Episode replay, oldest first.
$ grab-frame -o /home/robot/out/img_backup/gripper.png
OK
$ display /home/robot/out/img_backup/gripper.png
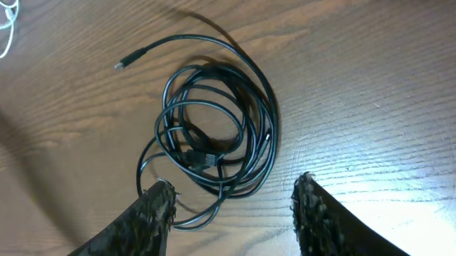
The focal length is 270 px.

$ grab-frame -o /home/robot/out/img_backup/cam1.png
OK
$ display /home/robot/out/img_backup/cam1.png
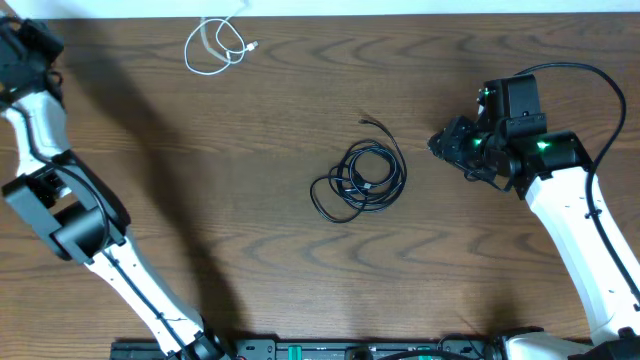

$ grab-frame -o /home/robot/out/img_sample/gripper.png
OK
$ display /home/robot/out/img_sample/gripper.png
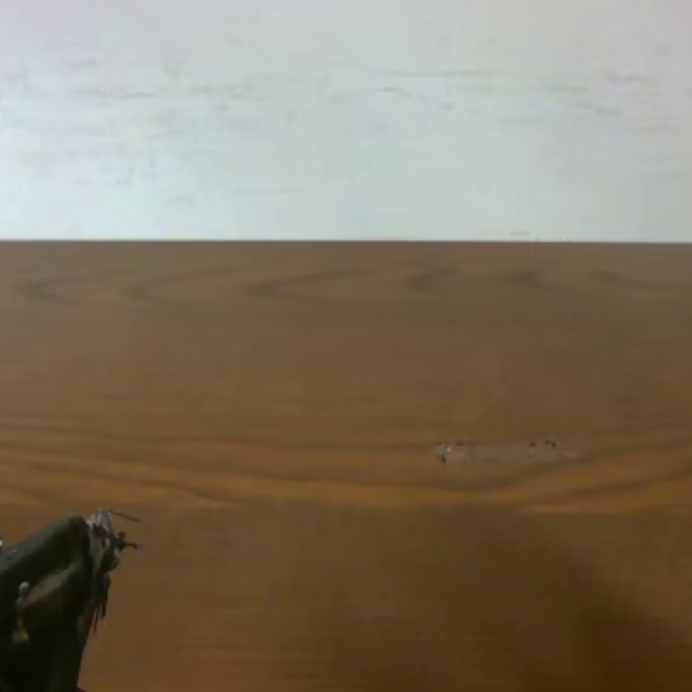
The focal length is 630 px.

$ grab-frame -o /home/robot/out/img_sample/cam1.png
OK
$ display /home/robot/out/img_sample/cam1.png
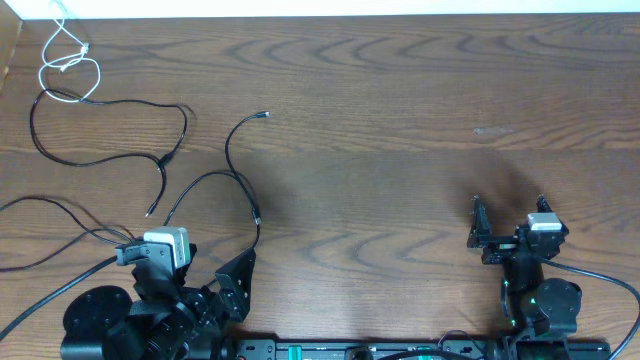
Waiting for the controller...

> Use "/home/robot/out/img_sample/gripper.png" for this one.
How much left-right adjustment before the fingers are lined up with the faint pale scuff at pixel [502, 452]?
57mm right.
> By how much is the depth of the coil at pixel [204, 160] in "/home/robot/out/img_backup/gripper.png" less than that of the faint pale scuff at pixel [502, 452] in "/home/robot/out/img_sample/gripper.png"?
69mm.
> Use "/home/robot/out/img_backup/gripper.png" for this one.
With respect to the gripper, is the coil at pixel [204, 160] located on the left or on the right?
Left.
